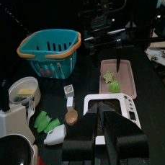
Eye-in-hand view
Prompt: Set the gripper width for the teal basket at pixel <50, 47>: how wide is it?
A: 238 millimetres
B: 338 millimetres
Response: A

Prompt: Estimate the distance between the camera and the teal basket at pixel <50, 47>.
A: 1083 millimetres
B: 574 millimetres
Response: B

